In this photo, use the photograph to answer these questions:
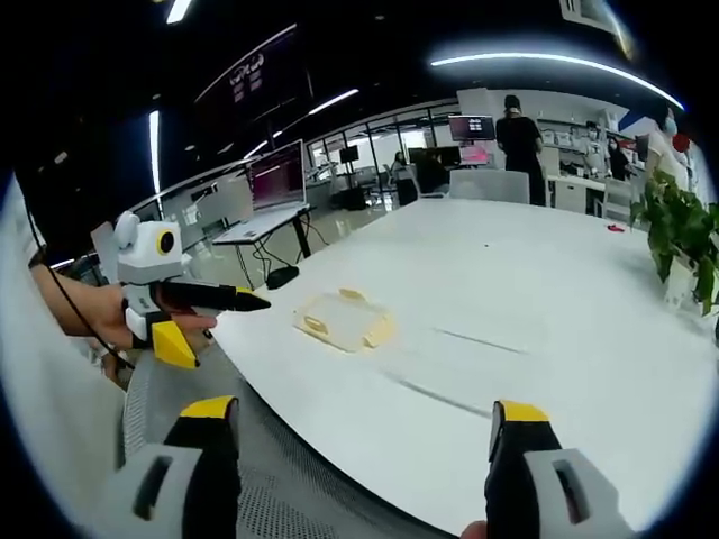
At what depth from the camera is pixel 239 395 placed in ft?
0.980

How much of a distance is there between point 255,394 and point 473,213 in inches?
36.02

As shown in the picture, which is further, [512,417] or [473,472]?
[473,472]

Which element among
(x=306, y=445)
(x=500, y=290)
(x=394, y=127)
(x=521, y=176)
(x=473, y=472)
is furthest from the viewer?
(x=394, y=127)

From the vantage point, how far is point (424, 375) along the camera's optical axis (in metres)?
0.283

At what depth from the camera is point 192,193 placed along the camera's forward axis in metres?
4.308

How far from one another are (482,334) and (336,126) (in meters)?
6.174

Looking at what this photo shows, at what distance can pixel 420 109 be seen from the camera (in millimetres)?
4262

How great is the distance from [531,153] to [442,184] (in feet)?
3.471

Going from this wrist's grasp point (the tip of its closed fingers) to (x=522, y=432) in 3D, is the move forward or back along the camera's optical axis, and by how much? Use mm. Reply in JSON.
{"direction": "back", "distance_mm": 68}

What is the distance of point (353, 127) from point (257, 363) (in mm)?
6049

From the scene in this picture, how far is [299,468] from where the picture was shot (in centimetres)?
19.9

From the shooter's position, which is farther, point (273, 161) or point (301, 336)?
point (273, 161)

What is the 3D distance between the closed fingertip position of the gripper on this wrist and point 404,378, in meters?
0.178

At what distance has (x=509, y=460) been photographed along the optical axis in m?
0.051

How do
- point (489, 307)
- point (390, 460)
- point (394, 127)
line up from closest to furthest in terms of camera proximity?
1. point (390, 460)
2. point (489, 307)
3. point (394, 127)

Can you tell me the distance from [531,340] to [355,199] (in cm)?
512.0

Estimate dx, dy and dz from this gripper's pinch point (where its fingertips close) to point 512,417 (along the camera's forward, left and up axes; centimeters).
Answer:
(-5.5, -5.2, 0.1)

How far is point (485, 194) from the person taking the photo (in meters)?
1.013

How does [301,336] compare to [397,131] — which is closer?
[301,336]

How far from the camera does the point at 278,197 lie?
0.816 meters

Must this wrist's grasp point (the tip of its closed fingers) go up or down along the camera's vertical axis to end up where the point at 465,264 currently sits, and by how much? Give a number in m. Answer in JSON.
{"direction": "up", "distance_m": 0.106}

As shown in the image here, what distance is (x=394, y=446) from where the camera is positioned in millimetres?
208

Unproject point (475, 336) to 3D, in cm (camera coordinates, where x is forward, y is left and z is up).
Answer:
(31.7, -17.1, -7.4)

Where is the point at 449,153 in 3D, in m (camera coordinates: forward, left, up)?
(2.811, -1.274, 1.904)

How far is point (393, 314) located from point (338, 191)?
5.289 meters

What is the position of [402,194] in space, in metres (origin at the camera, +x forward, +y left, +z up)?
(4.179, -0.797, 1.736)
